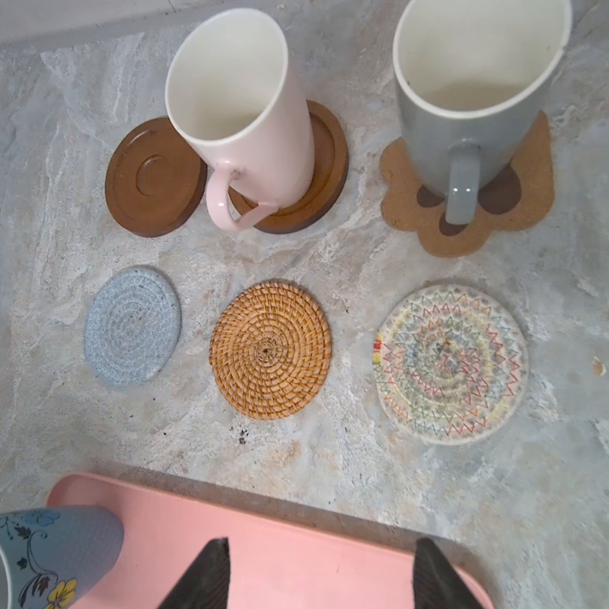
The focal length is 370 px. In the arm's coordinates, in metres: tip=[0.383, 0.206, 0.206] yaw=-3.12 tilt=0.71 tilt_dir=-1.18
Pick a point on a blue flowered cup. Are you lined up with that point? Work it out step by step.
Blue flowered cup: at (13, 565)
Spot straight below the gripper: (384, 472)
Offset right in the picture ≈ -0.219 m
Offset up in the picture ≈ -0.046 m
Picture right, in the arm's axes = (cos(yaw), sin(yaw)) = (cos(-3.12), sin(-3.12)) = (-1.000, -0.022)
Picture up, in the arm's axes = (-sin(yaw), cos(yaw)) = (0.022, -1.000)
Move = offset right × picture right + offset up × picture up = -0.219 × (-1.000, -0.022) + (-0.046) × (0.022, -1.000) = (0.218, 0.051) m
Target = tip + move = (0.383, 0.206) + (0.218, 0.051) = (0.601, 0.257) m
Distance to move = √(0.218² + 0.051²) = 0.224 m
Lined up (within 0.02 m)? 0.224 ≥ 0.02, so no
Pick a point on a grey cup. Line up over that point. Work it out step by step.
Grey cup: at (478, 53)
Spot straight below the gripper: (384, 472)
Offset right in the picture ≈ 0.071 m
Offset up in the picture ≈ 0.223 m
Picture right, in the arm's axes = (cos(yaw), sin(yaw)) = (cos(-3.12), sin(-3.12)) = (-1.000, -0.022)
Picture up, in the arm's axes = (-sin(yaw), cos(yaw)) = (0.022, -1.000)
Move = offset right × picture right + offset up × picture up = 0.071 × (-1.000, -0.022) + 0.223 × (0.022, -1.000) = (-0.066, -0.225) m
Target = tip + move = (0.383, 0.206) + (-0.066, -0.225) = (0.317, -0.019) m
Distance to move = √((-0.066)² + (-0.225)²) = 0.234 m
Lined up to begin with (within 0.02 m)? 0.234 ≥ 0.02, so no
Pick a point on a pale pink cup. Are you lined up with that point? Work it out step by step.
Pale pink cup: at (249, 87)
Spot straight below the gripper: (384, 472)
Offset right in the picture ≈ -0.070 m
Offset up in the picture ≈ 0.244 m
Picture right, in the arm's axes = (cos(yaw), sin(yaw)) = (cos(-3.12), sin(-3.12)) = (-1.000, -0.022)
Picture up, in the arm's axes = (-sin(yaw), cos(yaw)) = (0.022, -1.000)
Move = offset right × picture right + offset up × picture up = -0.070 × (-1.000, -0.022) + 0.244 × (0.022, -1.000) = (0.075, -0.242) m
Target = tip + move = (0.383, 0.206) + (0.075, -0.242) = (0.458, -0.036) m
Distance to move = √(0.075² + (-0.242)²) = 0.253 m
Lined up (within 0.02 m)? 0.253 ≥ 0.02, so no
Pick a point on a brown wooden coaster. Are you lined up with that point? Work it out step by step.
Brown wooden coaster: at (517, 196)
Spot straight below the gripper: (384, 472)
Offset right in the picture ≈ 0.104 m
Offset up in the picture ≈ 0.183 m
Picture right, in the arm's axes = (cos(yaw), sin(yaw)) = (cos(-3.12), sin(-3.12)) = (-1.000, -0.022)
Picture up, in the arm's axes = (-sin(yaw), cos(yaw)) = (0.022, -1.000)
Move = offset right × picture right + offset up × picture up = 0.104 × (-1.000, -0.022) + 0.183 × (0.022, -1.000) = (-0.100, -0.185) m
Target = tip + move = (0.383, 0.206) + (-0.100, -0.185) = (0.283, 0.021) m
Distance to move = √((-0.100)² + (-0.185)²) = 0.210 m
Lined up (within 0.02 m)? 0.210 ≥ 0.02, so no
